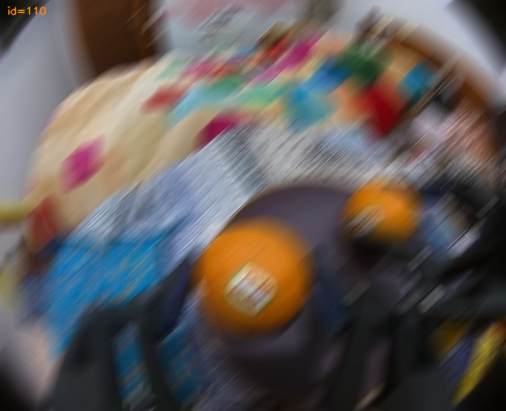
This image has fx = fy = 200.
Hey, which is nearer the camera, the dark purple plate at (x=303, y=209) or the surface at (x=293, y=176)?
the dark purple plate at (x=303, y=209)

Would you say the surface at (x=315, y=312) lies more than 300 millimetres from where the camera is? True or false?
false

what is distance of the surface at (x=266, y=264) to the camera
around 88 millimetres

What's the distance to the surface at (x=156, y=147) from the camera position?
around 299 millimetres

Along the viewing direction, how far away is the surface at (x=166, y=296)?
around 71 millimetres

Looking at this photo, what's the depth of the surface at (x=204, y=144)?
around 277 millimetres

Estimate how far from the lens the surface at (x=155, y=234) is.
around 261 millimetres

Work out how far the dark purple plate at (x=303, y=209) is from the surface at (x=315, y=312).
around 88 millimetres

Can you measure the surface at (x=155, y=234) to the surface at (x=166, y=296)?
around 219 millimetres

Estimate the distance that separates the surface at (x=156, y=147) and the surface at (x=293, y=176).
around 235 millimetres

